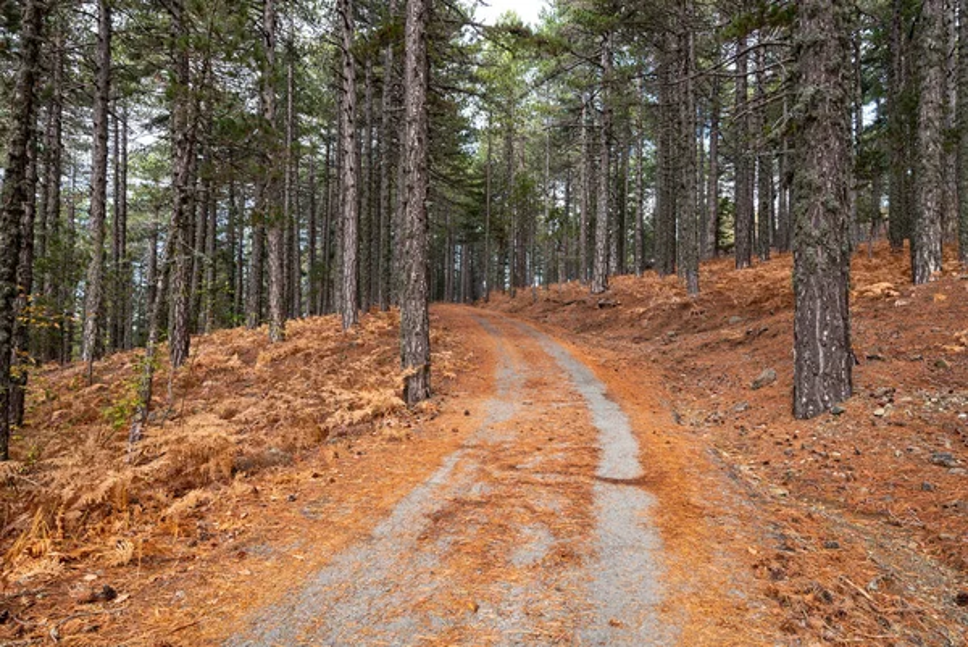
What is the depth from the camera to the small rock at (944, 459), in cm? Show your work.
Edges: (929, 458), (958, 461)
Real span across the view: about 31.9 cm
Span in the image = sqrt((958 - 929)^2 + (461 - 458)^2) = 29 px
Focal length: about 470 px
Distance = focal length * real span / span in the image = 470 * 31.9 / 29 = 517.0 cm
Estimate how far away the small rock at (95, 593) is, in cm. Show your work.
Edges: (78, 596), (117, 594)
Real span across the view: about 26.1 cm
Span in the image = sqrt((117 - 78)^2 + (596 - 594)^2) = 39 px
Distance = focal length * real span / span in the image = 470 * 26.1 / 39 = 314.5 cm
